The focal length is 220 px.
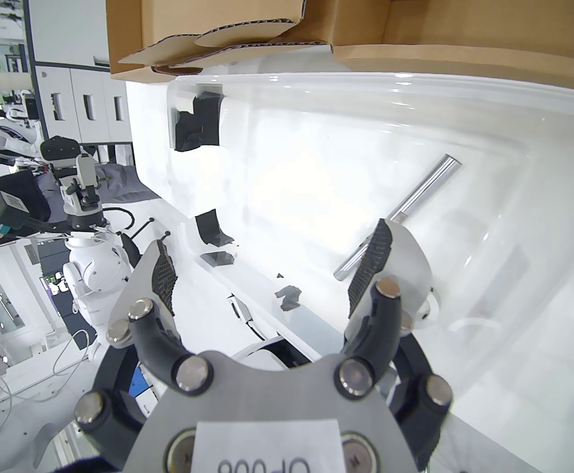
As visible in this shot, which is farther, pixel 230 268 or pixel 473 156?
pixel 230 268

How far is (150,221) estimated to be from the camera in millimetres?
2730

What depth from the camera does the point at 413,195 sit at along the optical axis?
0.586ft

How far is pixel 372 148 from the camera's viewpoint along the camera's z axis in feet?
0.62

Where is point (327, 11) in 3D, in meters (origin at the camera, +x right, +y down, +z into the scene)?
(0.030, -0.131, 0.123)

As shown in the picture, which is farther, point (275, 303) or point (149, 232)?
point (149, 232)

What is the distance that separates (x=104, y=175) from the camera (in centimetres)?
142.7

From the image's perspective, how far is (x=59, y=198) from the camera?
128.3cm

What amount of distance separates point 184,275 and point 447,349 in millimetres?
2596

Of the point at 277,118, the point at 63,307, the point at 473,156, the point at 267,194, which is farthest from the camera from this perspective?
the point at 63,307

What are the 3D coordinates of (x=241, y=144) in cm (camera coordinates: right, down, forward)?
(-5.4, -11.4, 29.9)

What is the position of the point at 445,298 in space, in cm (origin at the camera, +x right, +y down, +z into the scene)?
(15.0, 6.6, 18.4)

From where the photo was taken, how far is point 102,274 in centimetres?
39.4

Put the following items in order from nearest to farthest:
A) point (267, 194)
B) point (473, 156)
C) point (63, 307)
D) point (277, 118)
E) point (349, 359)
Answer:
1. point (349, 359)
2. point (473, 156)
3. point (277, 118)
4. point (267, 194)
5. point (63, 307)

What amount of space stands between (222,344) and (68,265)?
221.9cm

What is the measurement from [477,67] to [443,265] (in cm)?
14.9

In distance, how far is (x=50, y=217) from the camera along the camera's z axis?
4.097 ft

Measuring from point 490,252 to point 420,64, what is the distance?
145 mm

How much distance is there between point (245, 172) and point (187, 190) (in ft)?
0.62

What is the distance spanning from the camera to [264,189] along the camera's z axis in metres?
0.30

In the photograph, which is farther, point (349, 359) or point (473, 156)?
point (473, 156)

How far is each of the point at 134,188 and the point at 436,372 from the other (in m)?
1.92

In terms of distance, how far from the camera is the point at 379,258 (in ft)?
0.30
